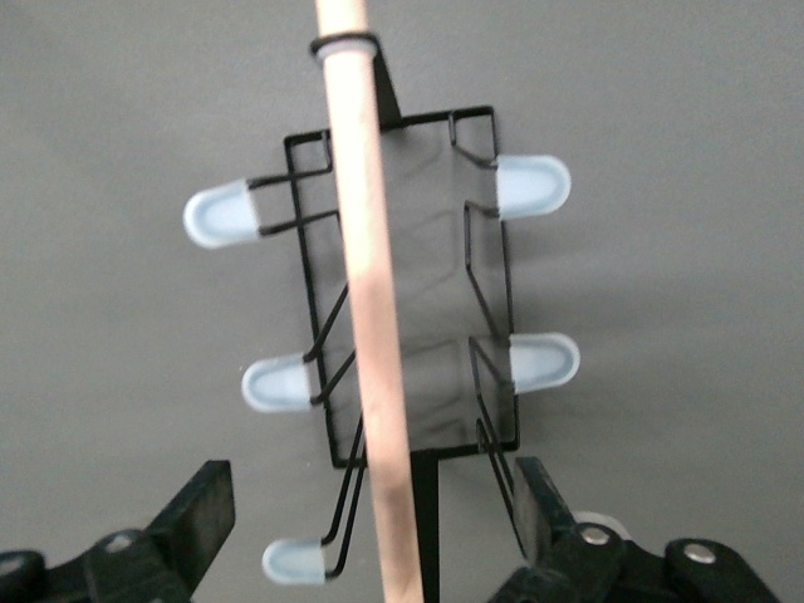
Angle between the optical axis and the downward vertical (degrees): 11
